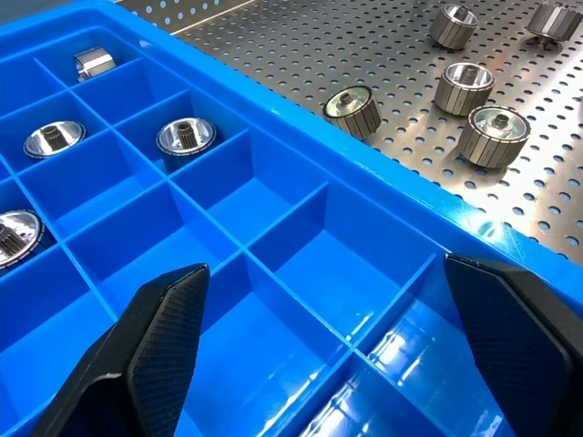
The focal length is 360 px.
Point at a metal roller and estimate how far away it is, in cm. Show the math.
Location: (466, 84)
Endpoints: (451, 113), (475, 64)
Size in pixels = √((475 - 451)² + (113 - 64)²) = 55 px
Actual size ≈ 4.5 cm
Depth = focal length · actual size / size in pixels = 360 · 4.5 / 55 = 29.5 cm
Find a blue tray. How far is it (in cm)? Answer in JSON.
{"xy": [332, 337], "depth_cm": 14.0}
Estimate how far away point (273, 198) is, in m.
0.222
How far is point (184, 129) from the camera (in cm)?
21.6
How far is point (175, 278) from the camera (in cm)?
8.6
